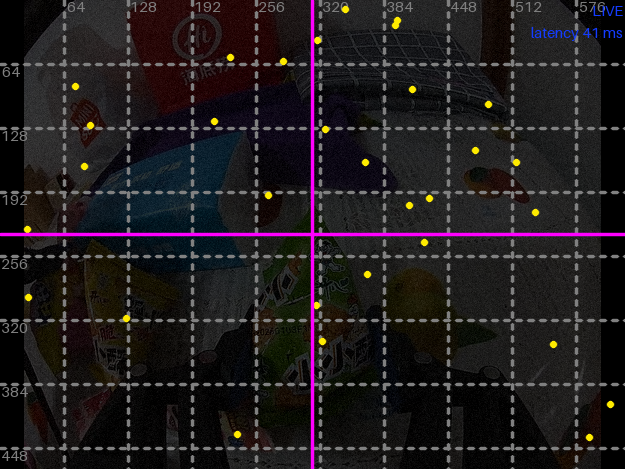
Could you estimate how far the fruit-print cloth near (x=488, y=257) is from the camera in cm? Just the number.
13.7
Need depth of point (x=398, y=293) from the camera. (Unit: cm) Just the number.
13.1
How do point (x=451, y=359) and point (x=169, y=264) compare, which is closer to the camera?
point (x=451, y=359)
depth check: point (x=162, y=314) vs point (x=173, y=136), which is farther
point (x=173, y=136)
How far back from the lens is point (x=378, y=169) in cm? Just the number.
18.7
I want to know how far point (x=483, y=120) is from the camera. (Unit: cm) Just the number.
27.6
